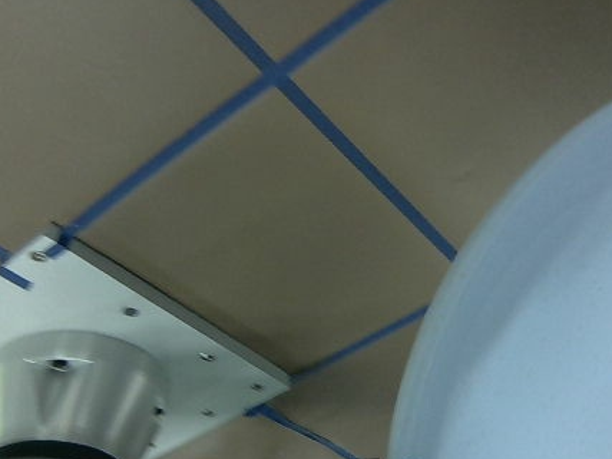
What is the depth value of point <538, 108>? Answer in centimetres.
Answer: 40.8 cm
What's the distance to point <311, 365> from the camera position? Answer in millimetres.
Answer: 584 mm
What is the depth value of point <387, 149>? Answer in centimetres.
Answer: 42.8 cm
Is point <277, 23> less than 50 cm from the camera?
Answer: yes
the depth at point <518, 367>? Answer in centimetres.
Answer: 18.3 cm
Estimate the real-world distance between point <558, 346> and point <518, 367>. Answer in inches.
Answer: 0.6 in
